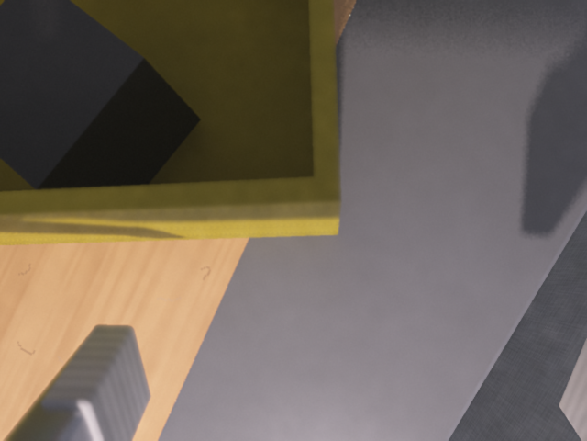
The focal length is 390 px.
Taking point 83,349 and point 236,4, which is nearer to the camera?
point 83,349

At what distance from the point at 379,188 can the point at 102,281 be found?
0.341 feet

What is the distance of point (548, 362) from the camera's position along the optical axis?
0.363 m

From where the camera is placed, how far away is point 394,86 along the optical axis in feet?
0.456

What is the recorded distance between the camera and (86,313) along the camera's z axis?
0.464 ft

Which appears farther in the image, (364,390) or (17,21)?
(364,390)

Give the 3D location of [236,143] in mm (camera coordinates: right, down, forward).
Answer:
(-20, -27, 139)

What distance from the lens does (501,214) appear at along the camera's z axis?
13.1 centimetres

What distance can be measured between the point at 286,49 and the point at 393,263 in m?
0.084

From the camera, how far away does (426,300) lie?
5.12 inches

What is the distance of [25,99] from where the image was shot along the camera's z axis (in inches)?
4.00

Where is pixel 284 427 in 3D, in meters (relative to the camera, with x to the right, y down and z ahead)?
(-0.003, 0.068, 0.130)

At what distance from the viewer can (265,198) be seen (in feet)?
0.213

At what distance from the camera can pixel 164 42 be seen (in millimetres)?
147

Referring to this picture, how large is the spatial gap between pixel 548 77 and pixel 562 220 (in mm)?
49

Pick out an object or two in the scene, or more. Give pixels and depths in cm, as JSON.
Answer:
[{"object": "cube", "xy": [81, 101], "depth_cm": 10.0}, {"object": "bin", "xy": [233, 136], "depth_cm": 14.0}]

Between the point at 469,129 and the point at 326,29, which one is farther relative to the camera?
the point at 469,129

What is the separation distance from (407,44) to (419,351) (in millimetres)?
106
